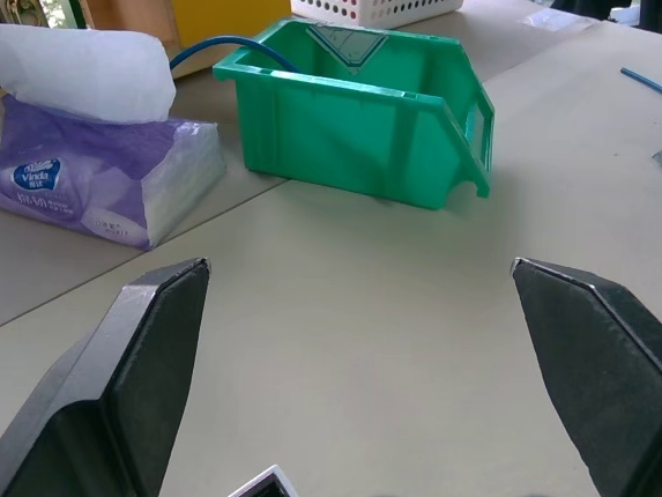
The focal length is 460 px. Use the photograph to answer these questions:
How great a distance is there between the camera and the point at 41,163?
0.848 feet

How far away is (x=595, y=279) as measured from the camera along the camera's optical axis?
0.082 meters

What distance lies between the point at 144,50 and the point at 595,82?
1.426ft

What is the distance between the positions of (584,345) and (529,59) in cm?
51.6

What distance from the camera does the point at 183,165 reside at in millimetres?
269

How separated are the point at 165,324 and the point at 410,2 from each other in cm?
57.2

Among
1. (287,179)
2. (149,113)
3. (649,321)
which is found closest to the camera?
(649,321)

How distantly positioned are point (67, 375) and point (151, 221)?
8.36 inches

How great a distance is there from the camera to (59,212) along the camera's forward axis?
0.267 meters

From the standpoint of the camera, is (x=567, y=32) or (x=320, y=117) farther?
(x=567, y=32)

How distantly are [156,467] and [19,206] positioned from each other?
0.885ft

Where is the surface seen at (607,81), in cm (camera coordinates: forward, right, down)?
(46.8, 28.4, -17.2)

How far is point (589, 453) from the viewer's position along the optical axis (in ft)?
0.251

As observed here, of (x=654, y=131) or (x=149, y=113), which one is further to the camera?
(x=654, y=131)

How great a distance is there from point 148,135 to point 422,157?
0.539 feet

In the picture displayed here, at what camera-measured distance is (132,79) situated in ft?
0.854

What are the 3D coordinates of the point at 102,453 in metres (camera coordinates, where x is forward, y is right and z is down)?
(0.062, -0.032, 0.028)

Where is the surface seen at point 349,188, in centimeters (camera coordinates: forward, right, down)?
(31.7, 1.3, -4.1)

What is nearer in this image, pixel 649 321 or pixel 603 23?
pixel 649 321

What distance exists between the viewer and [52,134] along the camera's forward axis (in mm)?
269

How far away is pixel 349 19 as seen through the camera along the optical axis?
0.546 meters

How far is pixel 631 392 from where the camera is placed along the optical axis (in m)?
0.067

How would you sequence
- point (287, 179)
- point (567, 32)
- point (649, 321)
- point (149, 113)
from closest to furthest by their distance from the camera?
point (649, 321)
point (149, 113)
point (287, 179)
point (567, 32)
